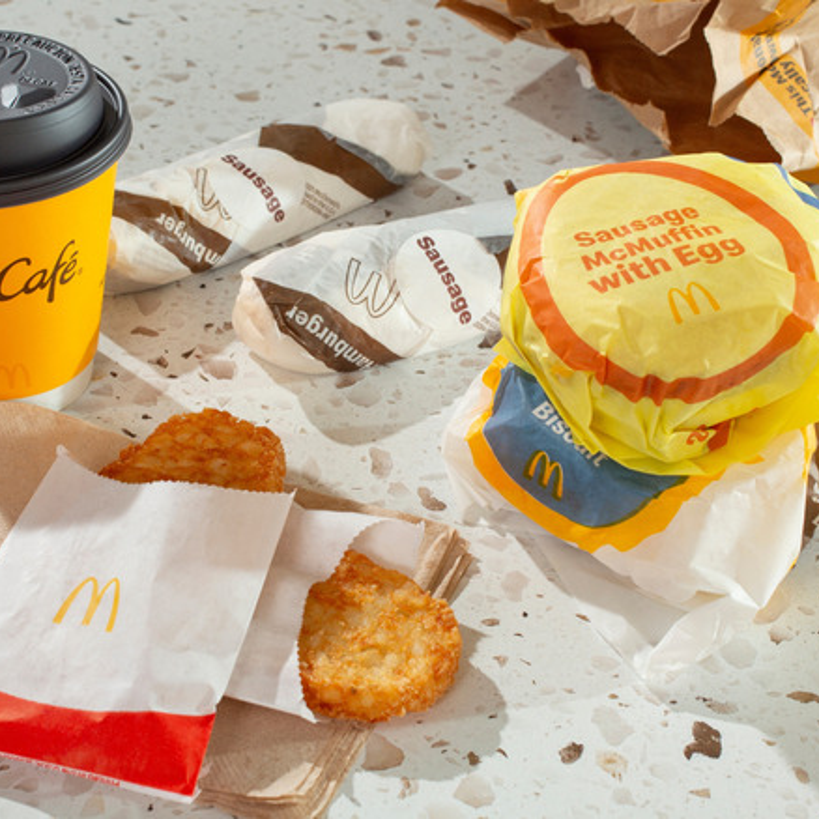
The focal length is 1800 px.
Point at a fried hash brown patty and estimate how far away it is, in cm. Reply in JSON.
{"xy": [204, 453], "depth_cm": 56.6}
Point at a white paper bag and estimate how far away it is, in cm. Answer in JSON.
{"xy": [105, 627], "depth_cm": 51.4}
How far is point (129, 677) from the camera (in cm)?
50.3
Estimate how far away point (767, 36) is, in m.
0.670
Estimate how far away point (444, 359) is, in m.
0.643
